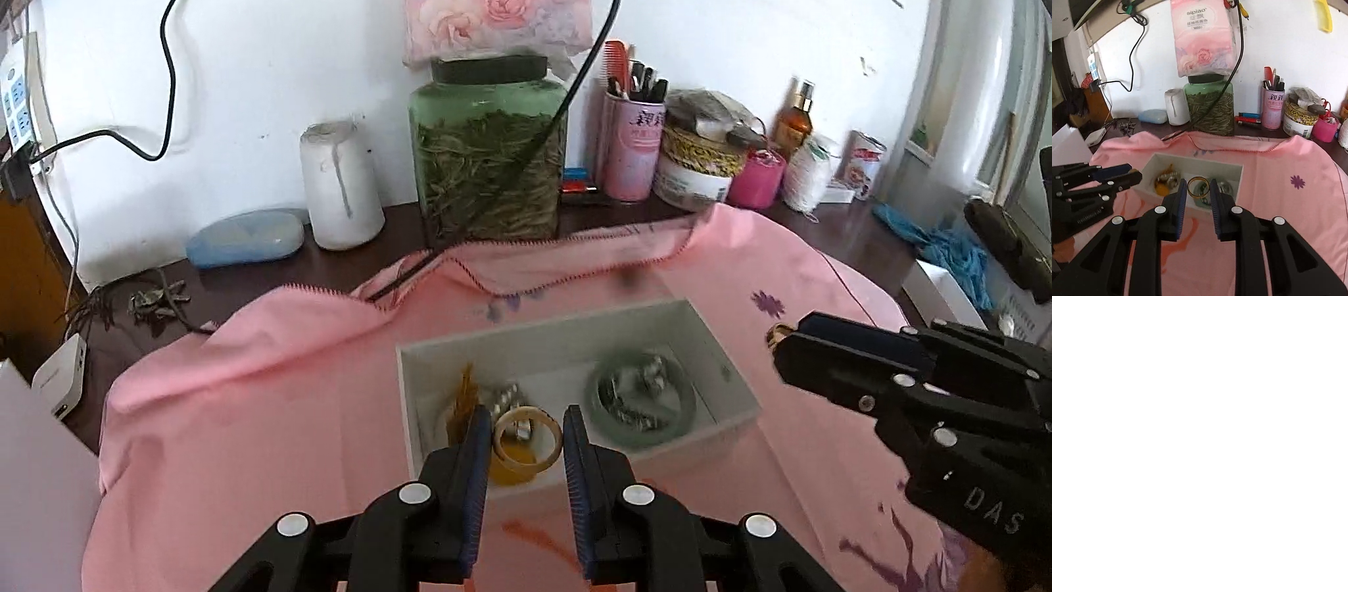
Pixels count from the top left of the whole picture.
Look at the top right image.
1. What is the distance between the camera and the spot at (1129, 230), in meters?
0.062 meters
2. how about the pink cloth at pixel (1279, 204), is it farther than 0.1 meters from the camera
yes
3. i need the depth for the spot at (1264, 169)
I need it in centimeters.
26.4 centimeters
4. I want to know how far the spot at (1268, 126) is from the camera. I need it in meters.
0.370 meters
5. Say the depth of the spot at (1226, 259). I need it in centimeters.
15.1 centimeters
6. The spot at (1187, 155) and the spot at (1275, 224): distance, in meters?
0.287 meters
